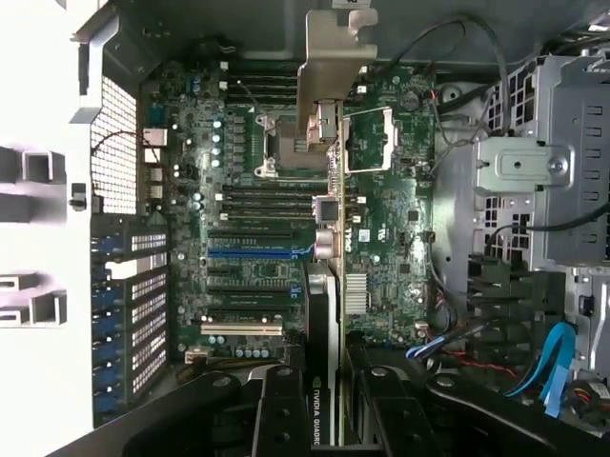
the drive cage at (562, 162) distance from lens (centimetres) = 34
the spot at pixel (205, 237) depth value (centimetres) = 41
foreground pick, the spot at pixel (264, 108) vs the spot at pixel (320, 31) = spot at pixel (320, 31)
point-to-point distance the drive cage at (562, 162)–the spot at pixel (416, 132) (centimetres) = 14
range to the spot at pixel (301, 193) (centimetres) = 41
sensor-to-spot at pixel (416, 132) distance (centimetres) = 41
